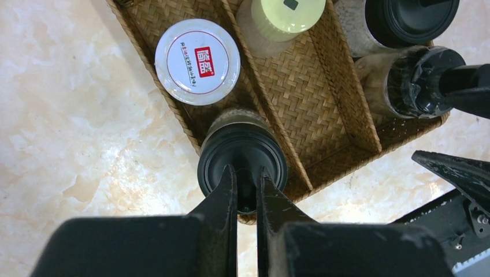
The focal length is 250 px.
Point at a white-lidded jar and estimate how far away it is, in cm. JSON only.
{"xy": [198, 54], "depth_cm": 17.9}
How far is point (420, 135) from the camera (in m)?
0.262
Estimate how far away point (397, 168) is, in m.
0.342
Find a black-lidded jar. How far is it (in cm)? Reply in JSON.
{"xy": [386, 25], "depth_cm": 18.5}
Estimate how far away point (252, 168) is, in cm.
16.5
